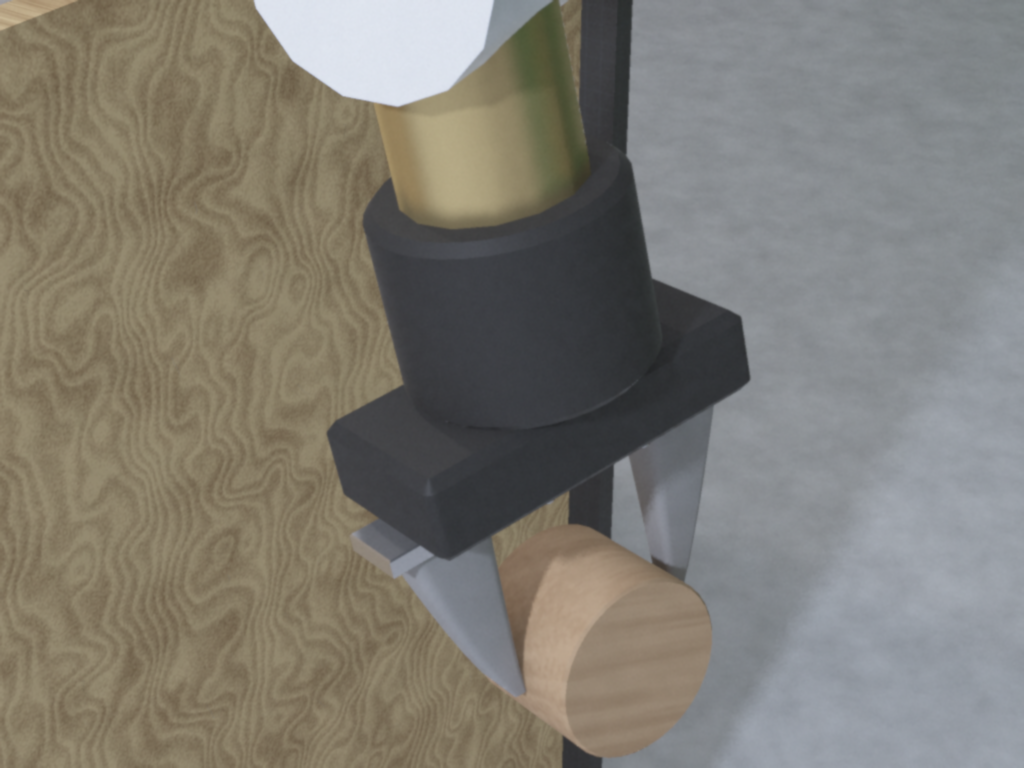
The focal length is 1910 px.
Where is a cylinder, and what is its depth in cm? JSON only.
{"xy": [603, 639], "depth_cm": 54.2}
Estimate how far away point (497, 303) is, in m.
0.47
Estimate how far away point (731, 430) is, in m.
2.21
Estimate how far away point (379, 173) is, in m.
0.92
